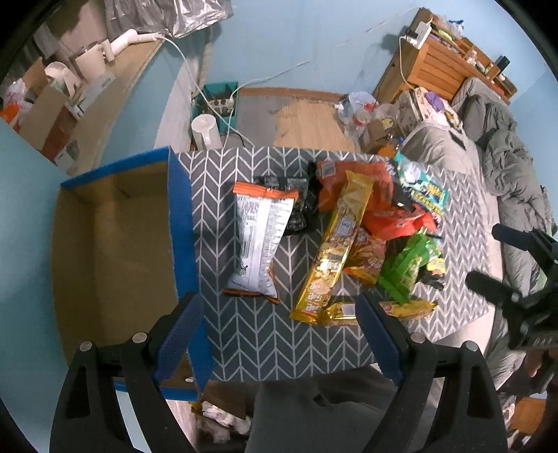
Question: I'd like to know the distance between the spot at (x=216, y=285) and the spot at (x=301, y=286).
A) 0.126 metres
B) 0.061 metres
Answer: A)

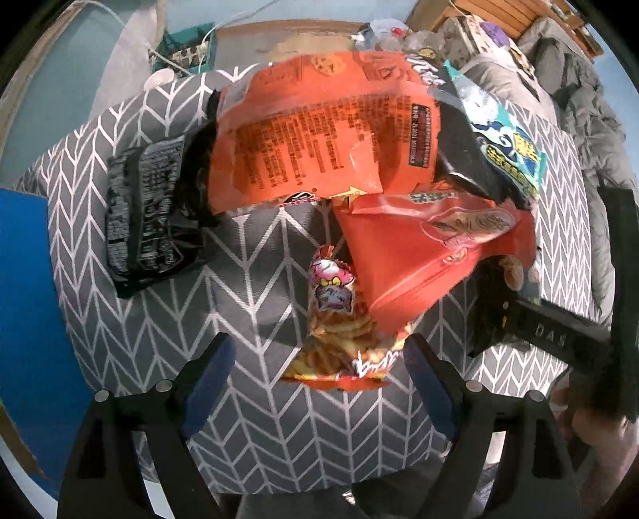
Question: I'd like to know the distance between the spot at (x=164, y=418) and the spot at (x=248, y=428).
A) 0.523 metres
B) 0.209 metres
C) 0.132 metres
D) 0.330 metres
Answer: C)

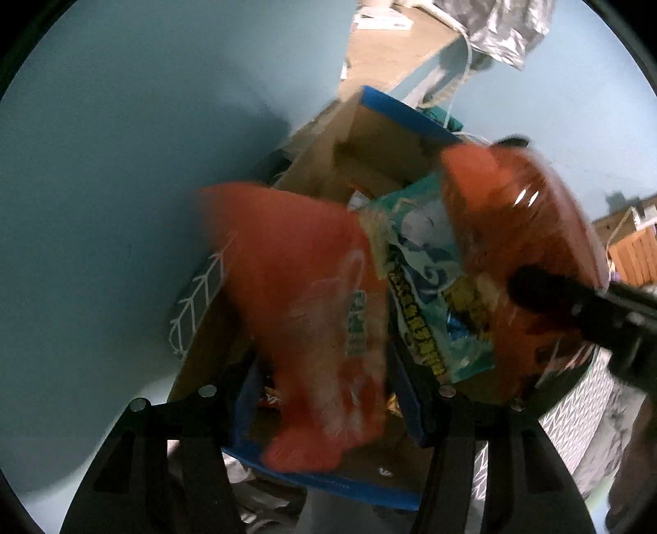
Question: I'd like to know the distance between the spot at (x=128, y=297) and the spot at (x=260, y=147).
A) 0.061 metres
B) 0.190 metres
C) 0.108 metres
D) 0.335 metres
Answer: B)

